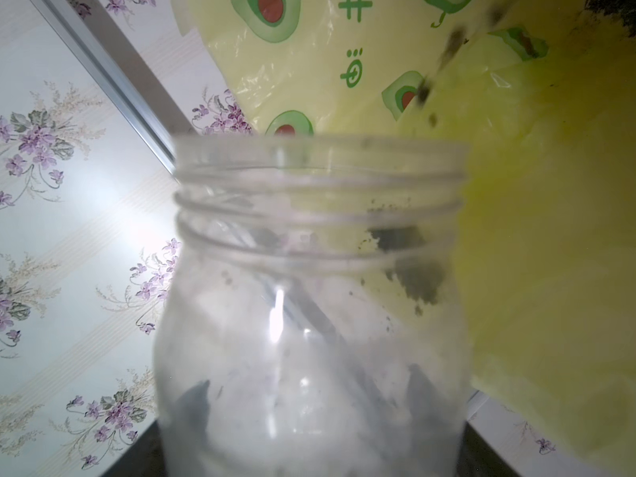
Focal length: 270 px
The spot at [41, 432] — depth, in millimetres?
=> 386 mm
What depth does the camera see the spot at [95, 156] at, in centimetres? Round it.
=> 35 cm
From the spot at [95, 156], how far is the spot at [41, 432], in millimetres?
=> 388 mm
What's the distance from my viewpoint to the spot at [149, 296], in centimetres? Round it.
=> 40 cm
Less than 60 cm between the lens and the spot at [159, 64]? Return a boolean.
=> true
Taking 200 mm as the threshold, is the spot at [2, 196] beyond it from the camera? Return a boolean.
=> true
